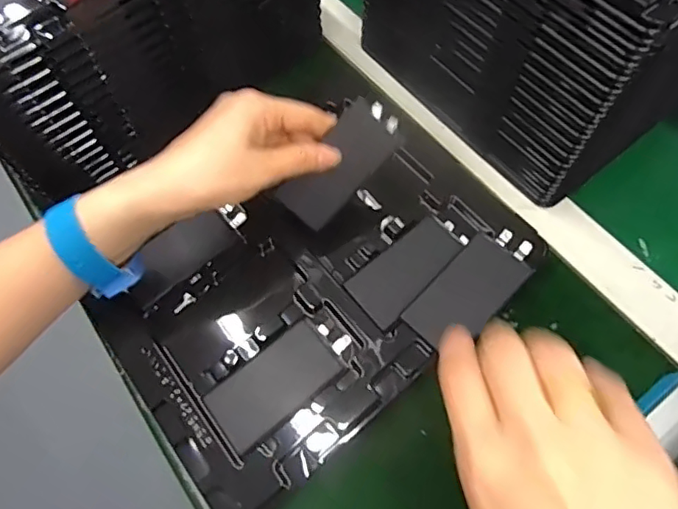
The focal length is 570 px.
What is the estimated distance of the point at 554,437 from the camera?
0.21 m

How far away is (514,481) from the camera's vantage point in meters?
0.21

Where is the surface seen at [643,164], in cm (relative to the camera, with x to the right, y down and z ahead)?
(23.3, -7.2, 45.3)

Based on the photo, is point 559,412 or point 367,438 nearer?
point 559,412

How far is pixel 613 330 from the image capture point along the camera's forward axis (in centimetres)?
41.2

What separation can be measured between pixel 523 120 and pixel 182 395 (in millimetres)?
292

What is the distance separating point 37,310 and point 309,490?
19.8 centimetres

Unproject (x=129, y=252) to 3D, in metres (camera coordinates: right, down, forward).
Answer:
(-0.128, -0.002, 0.341)

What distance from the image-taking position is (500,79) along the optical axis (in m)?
0.39

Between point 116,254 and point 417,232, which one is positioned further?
point 417,232

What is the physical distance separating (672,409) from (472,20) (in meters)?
0.26

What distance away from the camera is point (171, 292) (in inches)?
15.77

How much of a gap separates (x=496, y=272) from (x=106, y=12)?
0.30 m

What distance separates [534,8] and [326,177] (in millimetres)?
165

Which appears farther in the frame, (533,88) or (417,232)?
(417,232)

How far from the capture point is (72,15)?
32.4 cm

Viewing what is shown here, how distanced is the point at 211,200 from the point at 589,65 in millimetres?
232

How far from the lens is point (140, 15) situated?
13.75 inches

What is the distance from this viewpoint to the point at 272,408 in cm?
37.1

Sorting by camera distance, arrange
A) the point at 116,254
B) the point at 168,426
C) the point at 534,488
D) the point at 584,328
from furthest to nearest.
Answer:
the point at 584,328, the point at 168,426, the point at 116,254, the point at 534,488

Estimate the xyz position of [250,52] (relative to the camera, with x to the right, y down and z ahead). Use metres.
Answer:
(-0.074, -0.168, 0.452)

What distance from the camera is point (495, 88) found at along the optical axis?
0.40 metres

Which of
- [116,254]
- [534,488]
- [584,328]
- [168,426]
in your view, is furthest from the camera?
[584,328]
